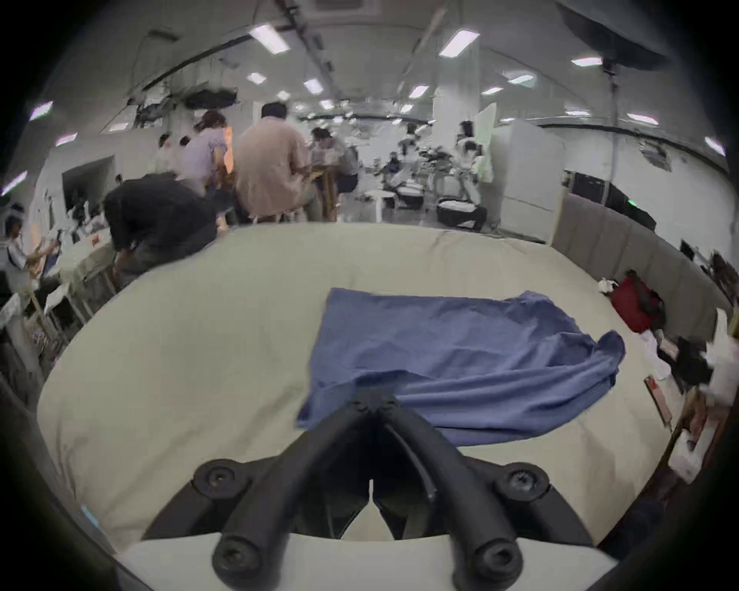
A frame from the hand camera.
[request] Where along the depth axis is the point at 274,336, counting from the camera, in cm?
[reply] Estimated at 34.9 centimetres.
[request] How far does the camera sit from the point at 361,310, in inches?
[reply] Roughly 16.2 inches from the viewpoint.
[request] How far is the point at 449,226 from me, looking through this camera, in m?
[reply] Maybe 2.812 metres.
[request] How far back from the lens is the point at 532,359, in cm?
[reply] That's 31.6 centimetres.
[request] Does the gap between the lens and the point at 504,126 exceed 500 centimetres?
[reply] No
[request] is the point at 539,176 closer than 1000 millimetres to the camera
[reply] No
